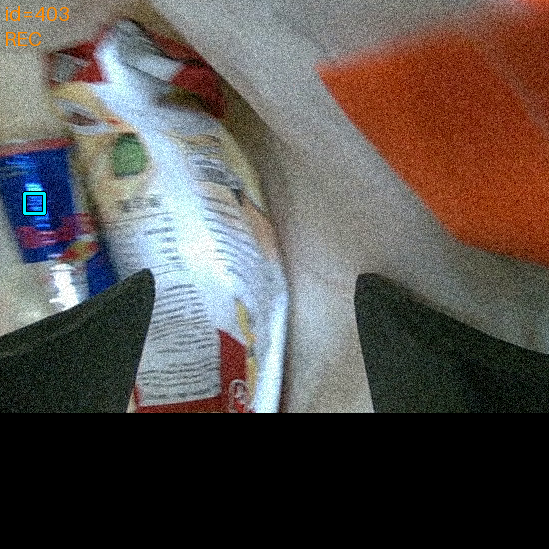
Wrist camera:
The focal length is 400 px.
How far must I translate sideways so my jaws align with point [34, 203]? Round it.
left 13cm
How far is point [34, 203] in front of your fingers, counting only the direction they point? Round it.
8cm
